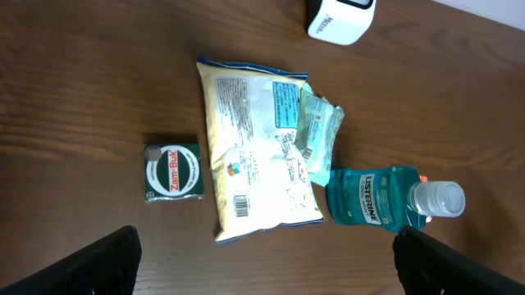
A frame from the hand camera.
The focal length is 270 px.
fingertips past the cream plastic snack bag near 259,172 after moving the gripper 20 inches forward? Yes.
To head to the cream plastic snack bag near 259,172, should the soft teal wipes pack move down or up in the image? Down.
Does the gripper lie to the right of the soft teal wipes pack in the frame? No.
